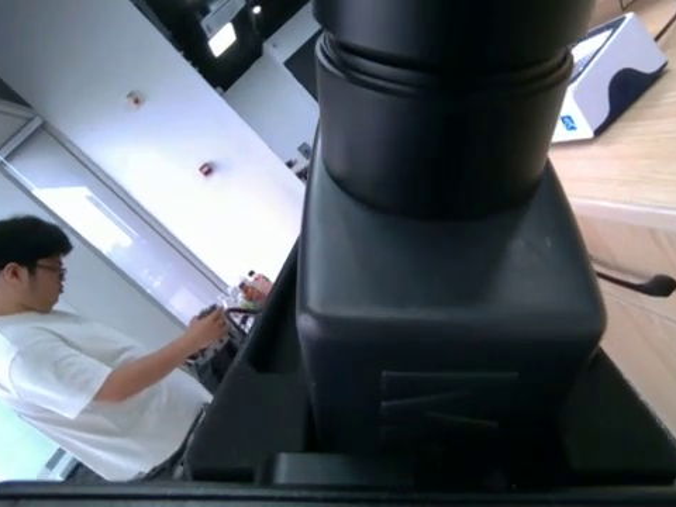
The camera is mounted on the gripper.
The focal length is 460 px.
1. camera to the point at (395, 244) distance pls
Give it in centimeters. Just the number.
6.5
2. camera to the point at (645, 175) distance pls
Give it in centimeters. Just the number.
32.1
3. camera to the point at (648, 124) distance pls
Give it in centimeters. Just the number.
37.3
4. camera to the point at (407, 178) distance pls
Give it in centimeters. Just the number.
6.3
